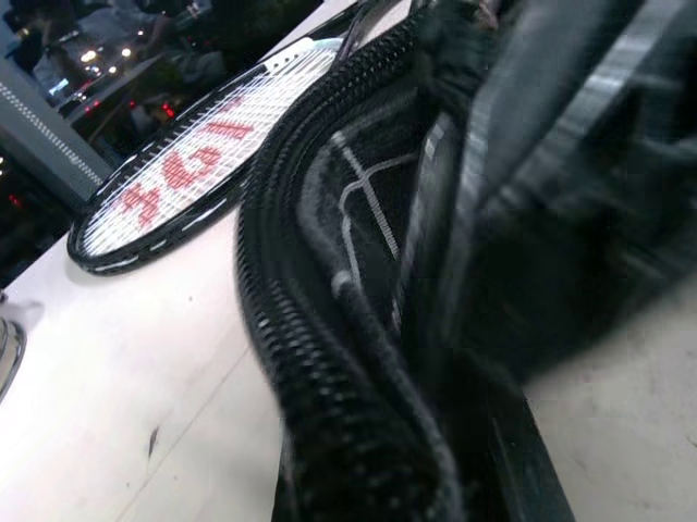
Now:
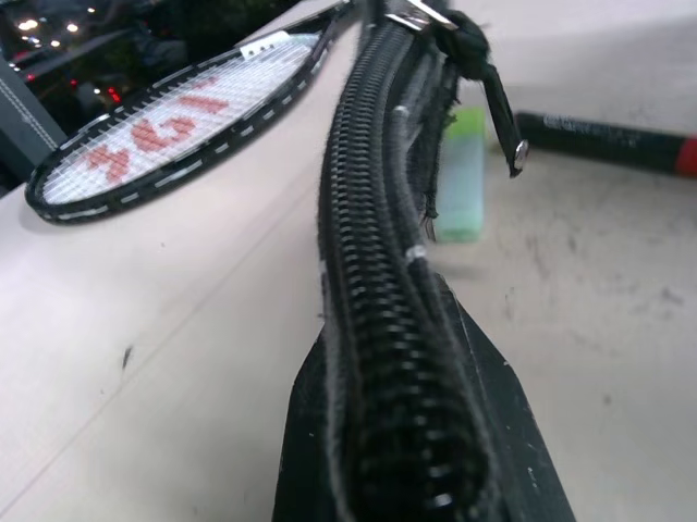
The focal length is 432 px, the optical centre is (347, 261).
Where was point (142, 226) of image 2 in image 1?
[171, 276]
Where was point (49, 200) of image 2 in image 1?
[88, 251]
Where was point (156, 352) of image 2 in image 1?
[180, 438]
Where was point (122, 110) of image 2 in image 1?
[154, 144]
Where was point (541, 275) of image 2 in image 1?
[633, 349]
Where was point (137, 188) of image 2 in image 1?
[165, 234]
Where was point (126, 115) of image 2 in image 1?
[159, 149]
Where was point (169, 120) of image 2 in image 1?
[197, 151]
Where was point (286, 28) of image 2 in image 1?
[311, 34]
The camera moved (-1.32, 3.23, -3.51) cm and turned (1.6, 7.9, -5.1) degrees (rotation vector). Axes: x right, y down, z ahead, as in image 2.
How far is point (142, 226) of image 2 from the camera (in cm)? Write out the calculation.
Same point in image 1: (171, 276)
Lens distortion: small
Without the rotation = (171, 276) rotated by (-1.6, -7.9, 5.1) degrees = (96, 270)
Shift in x = 96 − 142 = -46 px
Pixels from centre = 96 − 347 = -251 px
Depth = (focal length × move right − pixels from centre × move ahead) / shift = (432 × (-1.32) − (-251) × (-3.51)) / (-46) = (-570.24 − 881.01) / (-46) = -1451.25 / (-46) = 31.5 cm
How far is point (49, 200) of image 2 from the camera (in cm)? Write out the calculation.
Same point in image 1: (88, 251)
Lens distortion: small
Without the rotation = (88, 251) rotated by (-1.6, -7.9, 5.1) degrees = (1, 235)
Shift in x = 1 − 49 = -48 px
Pixels from centre = 1 − 347 = -346 px
Depth = (focal length × move right − pixels from centre × move ahead) / shift = (432 × (-1.32) − (-346) × (-3.51)) / (-48) = (-570.24 − 1214.46) / (-48) = -1784.7 / (-48) = 37.2 cm
